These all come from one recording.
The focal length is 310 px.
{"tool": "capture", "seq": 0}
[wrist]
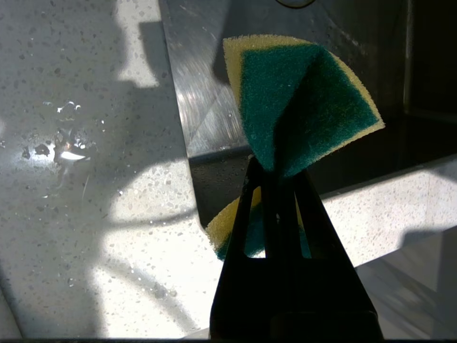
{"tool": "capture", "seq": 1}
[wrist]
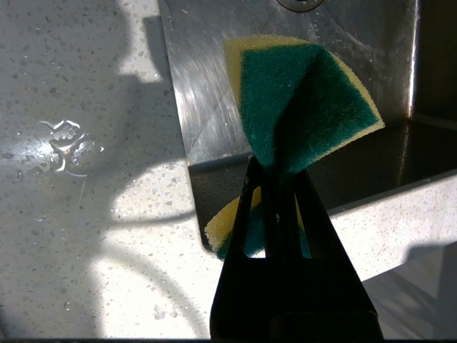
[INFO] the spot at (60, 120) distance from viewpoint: 211 mm
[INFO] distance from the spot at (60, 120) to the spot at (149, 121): 57 mm
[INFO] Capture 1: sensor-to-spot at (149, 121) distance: 229 mm
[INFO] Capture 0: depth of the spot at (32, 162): 226 mm
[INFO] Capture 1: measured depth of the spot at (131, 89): 220 mm
